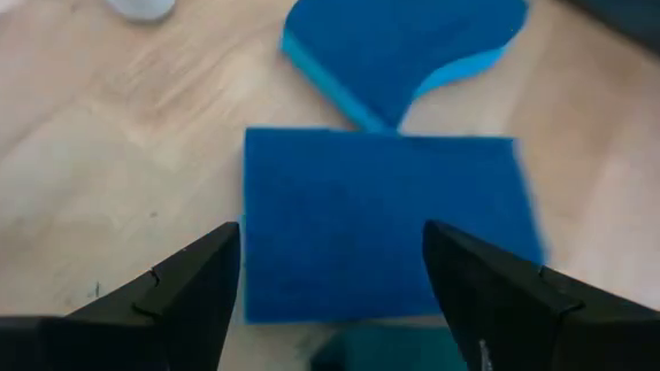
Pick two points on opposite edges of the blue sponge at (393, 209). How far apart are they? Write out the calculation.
Real size ≈ 6.2 cm
Opposite edges: (393, 134), (393, 316)
Apparent size = 316 - 134 = 182 px
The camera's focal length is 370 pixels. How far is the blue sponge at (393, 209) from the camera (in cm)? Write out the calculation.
Distance from the camera = focal length × real size / apparent size = 370 × 6.2 / 182 = 12.6 cm
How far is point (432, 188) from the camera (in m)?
0.13
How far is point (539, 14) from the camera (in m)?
0.20
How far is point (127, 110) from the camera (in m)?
0.14
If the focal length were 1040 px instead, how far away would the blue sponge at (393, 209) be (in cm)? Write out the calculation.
Distance from the camera = focal length × real size / apparent size = 1040 × 6.2 / 182 = 35.4 cm
